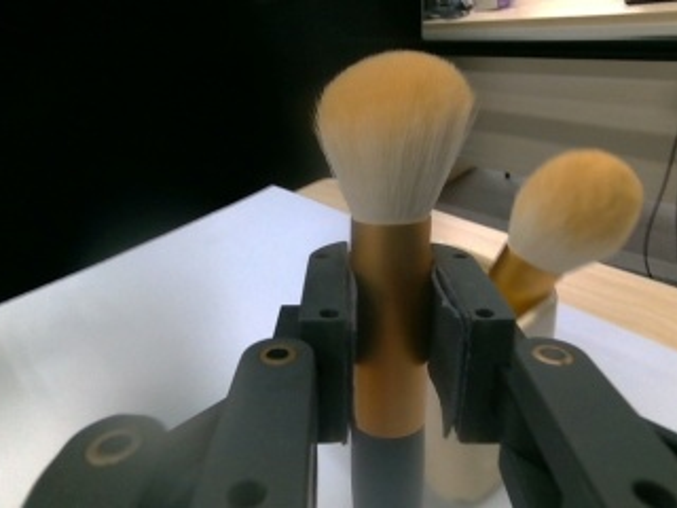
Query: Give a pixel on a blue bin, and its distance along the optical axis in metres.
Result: I can't tell, because I don't see any blue bin.
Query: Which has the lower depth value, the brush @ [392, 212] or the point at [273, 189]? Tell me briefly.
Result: Should be the brush @ [392, 212].
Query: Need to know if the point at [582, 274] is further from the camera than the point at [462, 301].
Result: yes
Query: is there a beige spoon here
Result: no
